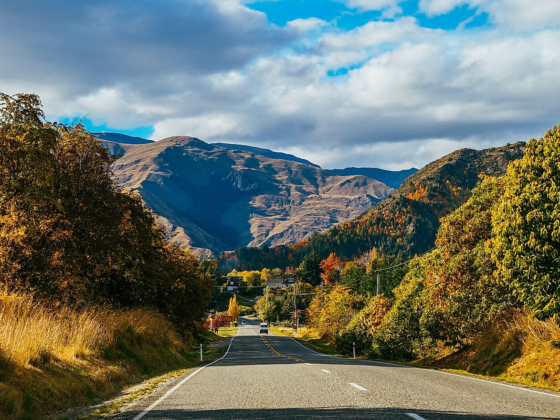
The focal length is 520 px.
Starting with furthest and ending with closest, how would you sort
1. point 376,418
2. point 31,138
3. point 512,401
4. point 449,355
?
point 449,355 → point 31,138 → point 512,401 → point 376,418

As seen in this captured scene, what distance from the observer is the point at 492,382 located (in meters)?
14.6

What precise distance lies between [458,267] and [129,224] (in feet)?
56.0

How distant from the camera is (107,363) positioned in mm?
17123

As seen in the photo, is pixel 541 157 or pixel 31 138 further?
pixel 31 138

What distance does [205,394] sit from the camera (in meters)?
11.7

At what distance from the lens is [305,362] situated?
23744mm

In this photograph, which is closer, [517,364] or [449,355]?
[517,364]

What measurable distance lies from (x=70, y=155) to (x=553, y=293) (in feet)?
66.8

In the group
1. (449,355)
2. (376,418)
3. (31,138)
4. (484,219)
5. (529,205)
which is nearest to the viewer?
(376,418)

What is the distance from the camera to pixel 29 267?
20.5 meters

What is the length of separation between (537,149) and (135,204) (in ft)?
60.0

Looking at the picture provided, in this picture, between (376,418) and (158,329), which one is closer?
(376,418)

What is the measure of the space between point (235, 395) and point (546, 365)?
44.9 feet

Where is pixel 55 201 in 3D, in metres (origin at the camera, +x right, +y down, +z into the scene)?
(-8.95, -0.35, 20.78)

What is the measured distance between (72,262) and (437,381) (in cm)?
1532

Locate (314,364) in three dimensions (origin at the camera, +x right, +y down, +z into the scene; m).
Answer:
(1.44, 6.46, 21.73)

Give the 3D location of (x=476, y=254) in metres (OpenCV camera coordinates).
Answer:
(9.97, 2.24, 26.36)

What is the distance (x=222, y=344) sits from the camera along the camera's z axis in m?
64.0

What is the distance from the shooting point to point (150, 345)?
24656 mm

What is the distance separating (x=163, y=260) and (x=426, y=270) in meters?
17.8

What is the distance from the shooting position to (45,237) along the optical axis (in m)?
21.2

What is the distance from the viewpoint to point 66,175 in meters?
21.8
